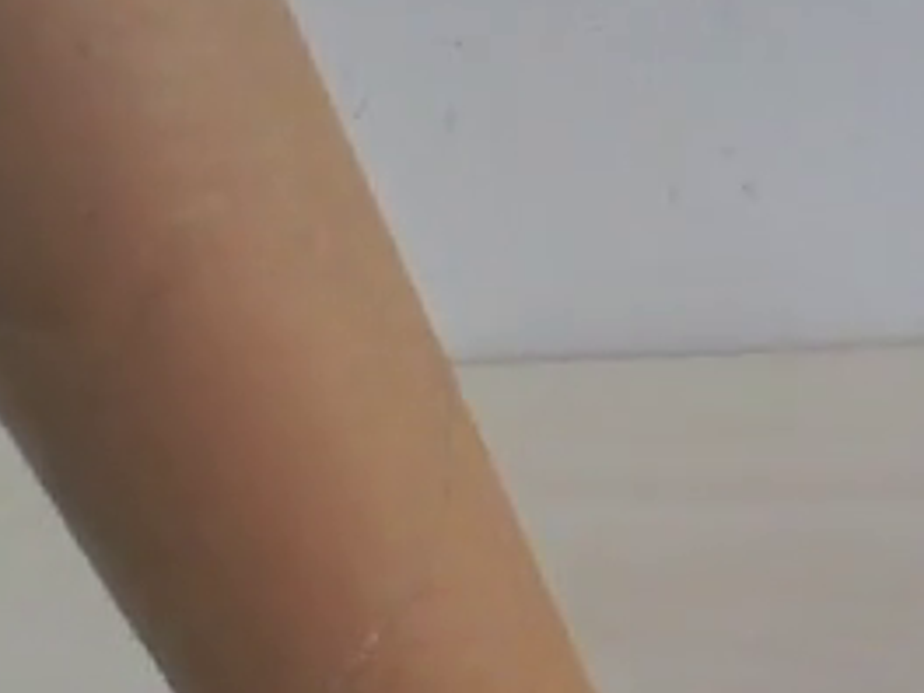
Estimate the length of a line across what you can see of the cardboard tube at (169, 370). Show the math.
Real span ~ 4.4 cm
Edge pixels: (34, 456), (386, 233)
Span in pixels = sqrt((386 - 34)**2 + (456 - 233)**2) = 417 px
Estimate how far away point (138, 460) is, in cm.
17.7
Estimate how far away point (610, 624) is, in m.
0.378
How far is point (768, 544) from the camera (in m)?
0.381
